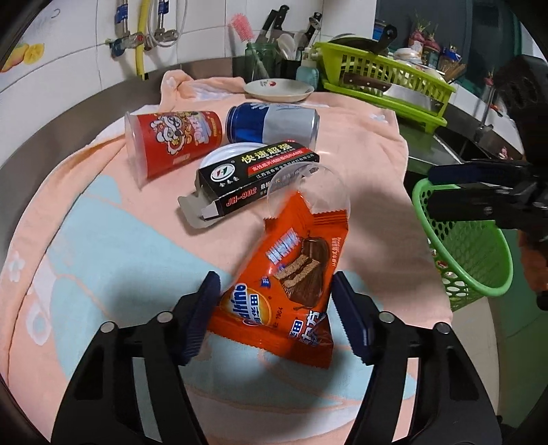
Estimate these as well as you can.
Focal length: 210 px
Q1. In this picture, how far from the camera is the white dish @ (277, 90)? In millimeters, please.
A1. roughly 516 mm

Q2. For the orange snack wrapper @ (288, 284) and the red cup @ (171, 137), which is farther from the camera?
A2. the red cup

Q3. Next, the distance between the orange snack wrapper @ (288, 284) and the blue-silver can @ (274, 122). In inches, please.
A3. roughly 7.4 in

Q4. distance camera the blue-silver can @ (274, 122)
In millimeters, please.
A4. roughly 226 mm

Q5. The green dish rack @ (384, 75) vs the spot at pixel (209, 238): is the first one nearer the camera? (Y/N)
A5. N

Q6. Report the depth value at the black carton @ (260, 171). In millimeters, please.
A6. roughly 174 mm

